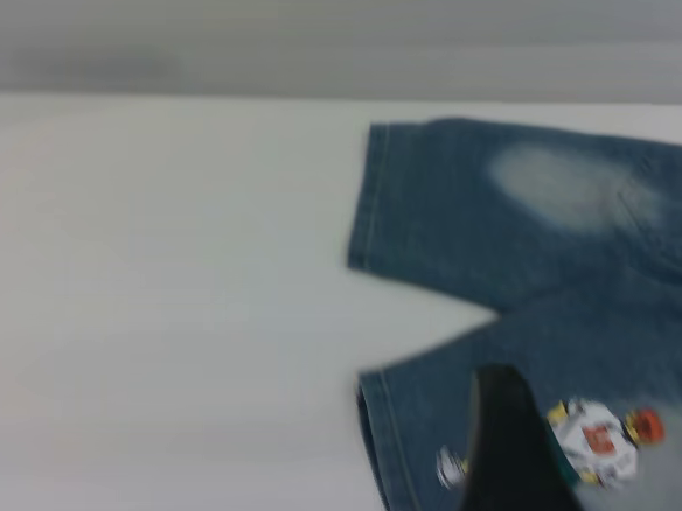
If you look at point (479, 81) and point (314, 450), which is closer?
point (314, 450)

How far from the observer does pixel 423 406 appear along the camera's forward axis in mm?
533

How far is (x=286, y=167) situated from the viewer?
2.257 feet

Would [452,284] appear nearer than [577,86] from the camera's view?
Yes

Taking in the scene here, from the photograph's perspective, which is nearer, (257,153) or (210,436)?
(210,436)

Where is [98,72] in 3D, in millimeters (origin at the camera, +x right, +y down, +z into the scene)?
(-259, -196, 780)

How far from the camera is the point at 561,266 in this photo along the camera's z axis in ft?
2.03

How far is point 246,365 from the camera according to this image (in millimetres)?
555

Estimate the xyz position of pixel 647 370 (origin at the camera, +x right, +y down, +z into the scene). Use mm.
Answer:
(237, 89, 552)

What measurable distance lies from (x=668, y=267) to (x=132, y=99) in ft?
1.76

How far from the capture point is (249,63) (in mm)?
781

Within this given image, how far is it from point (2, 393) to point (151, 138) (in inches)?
11.14

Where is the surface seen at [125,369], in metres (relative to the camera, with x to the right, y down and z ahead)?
(-0.163, 0.086, 0.549)

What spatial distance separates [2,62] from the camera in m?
0.77

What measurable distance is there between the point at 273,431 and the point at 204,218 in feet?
0.70

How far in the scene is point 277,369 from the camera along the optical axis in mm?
553

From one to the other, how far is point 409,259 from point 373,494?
20.8cm

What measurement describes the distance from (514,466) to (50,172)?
65.8 cm

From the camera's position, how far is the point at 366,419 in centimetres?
52.8

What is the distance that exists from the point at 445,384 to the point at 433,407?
0.075ft

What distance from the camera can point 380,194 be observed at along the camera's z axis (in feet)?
2.20
